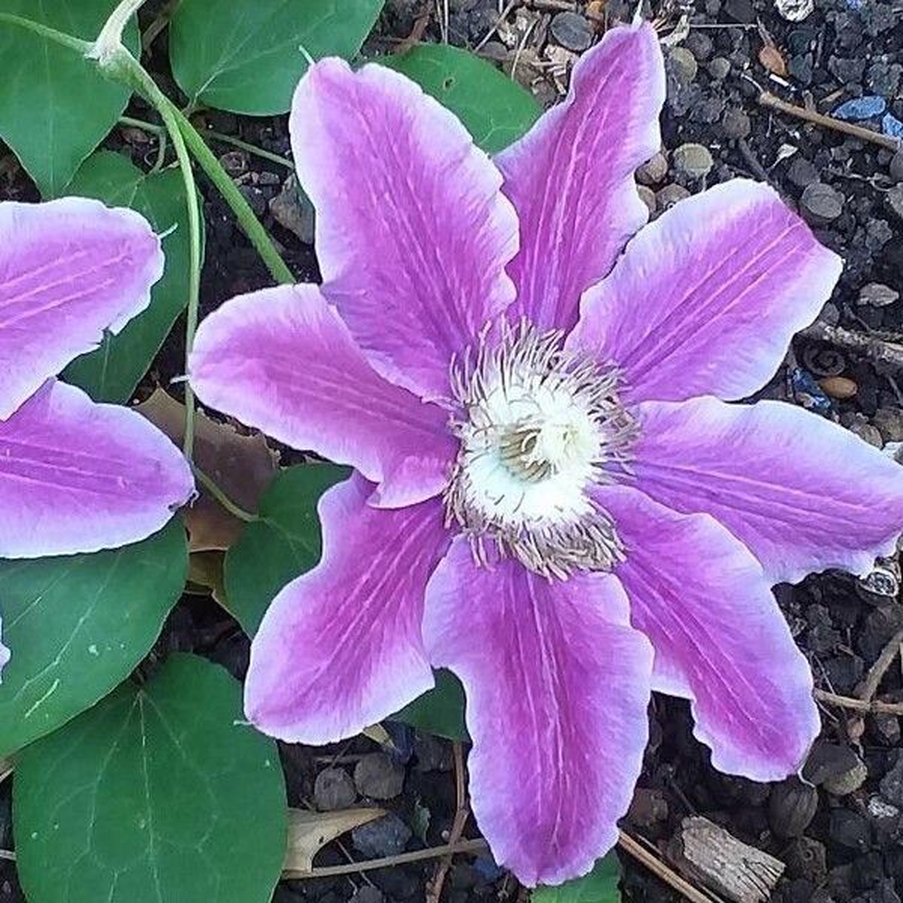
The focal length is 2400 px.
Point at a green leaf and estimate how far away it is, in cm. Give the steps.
Position in the image: (169, 289)
Opposite edges: (127, 401), (142, 172)
Size in the image = √((142 - 127)² + (401 - 172)²) = 229 px
Actual size ≈ 4.3 cm
Depth = focal length · actual size / size in the image = 2400 · 4.3 / 229 = 45.1 cm
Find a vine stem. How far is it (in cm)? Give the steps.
Position in the image: (146, 86)
Opposite edges: (133, 0), (191, 456)
Size in the image = √((191 - 133)² + (456 - 0)²) = 460 px
Actual size ≈ 8.1 cm
Depth = focal length · actual size / size in the image = 2400 · 8.1 / 460 = 42.3 cm
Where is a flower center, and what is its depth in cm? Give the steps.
Position in the image: (536, 452)
Opposite edges: (524, 322), (548, 575)
Size in the image = √((548 - 524)² + (575 - 322)²) = 254 px
Actual size ≈ 4.3 cm
Depth = focal length · actual size / size in the image = 2400 · 4.3 / 254 = 40.6 cm
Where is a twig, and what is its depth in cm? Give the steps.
Position in the image: (398, 861)
Opposite edges: (286, 876), (708, 900)
Size in the image = √((708 - 286)² + (900 - 876)²) = 423 px
Actual size ≈ 8.4 cm
Depth = focal length · actual size / size in the image = 2400 · 8.4 / 423 = 47.7 cm
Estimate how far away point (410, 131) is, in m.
0.388
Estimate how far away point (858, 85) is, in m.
0.531
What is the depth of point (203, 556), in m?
0.470
